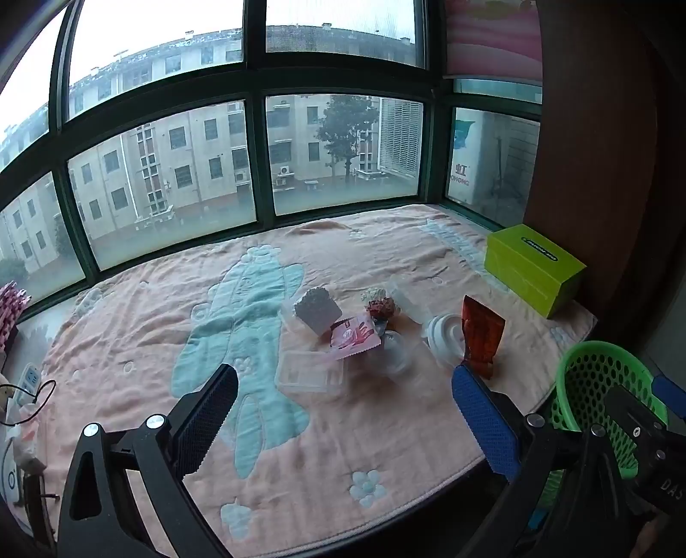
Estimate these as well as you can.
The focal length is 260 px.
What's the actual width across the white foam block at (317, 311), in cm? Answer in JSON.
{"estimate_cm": 6.3}
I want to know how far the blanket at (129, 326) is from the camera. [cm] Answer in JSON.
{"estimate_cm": 40.5}
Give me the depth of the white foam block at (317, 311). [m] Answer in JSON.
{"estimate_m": 0.396}
